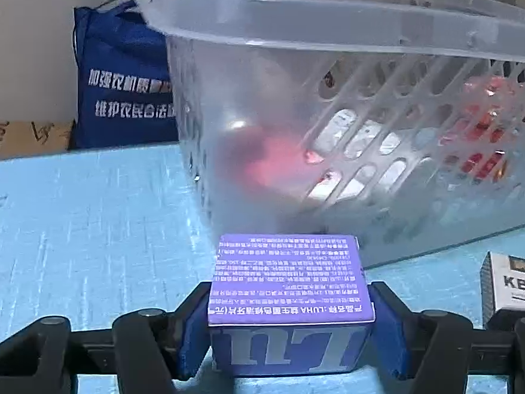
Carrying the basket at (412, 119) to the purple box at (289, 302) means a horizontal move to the left in the frame.
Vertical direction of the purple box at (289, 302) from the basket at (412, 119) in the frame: down
